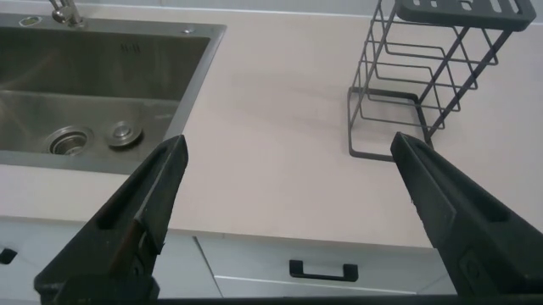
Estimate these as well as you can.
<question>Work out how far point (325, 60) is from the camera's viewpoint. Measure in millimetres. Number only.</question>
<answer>572</answer>
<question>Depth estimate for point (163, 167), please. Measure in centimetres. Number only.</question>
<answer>10.1</answer>
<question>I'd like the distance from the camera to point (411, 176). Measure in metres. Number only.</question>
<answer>0.111</answer>
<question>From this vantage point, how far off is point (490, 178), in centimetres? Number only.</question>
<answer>38.5</answer>
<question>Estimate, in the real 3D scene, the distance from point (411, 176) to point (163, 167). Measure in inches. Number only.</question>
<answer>3.8</answer>
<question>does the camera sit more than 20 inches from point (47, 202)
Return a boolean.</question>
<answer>False</answer>
